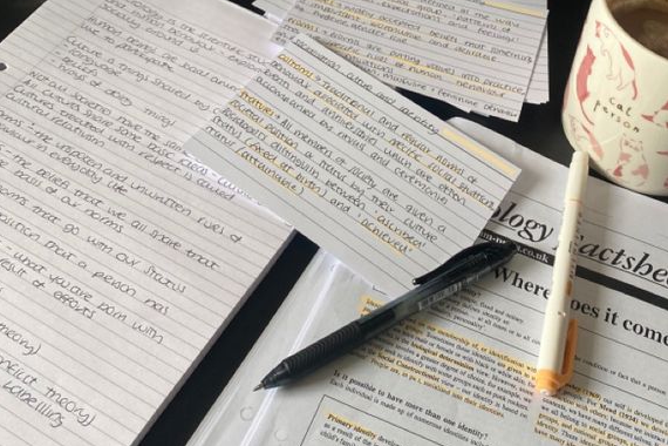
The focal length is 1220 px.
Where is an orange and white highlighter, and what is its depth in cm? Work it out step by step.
Pixel: (563, 289)
Opposite edges: (551, 392), (579, 150)
Size in the image = √((579 - 551)² + (392 - 150)²) = 244 px
True size ≈ 10.3 cm
Depth = focal length × true size / size in the image = 1220 × 10.3 / 244 = 51.5 cm
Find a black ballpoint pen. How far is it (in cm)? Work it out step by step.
Pixel: (394, 310)
Opposite edges: (256, 387), (511, 242)
Size in the image = √((511 - 256)² + (387 - 242)²) = 293 px
True size ≈ 12.5 cm
Depth = focal length × true size / size in the image = 1220 × 12.5 / 293 = 52.0 cm
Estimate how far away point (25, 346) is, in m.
0.499
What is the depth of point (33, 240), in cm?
53.2
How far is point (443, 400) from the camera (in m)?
0.499
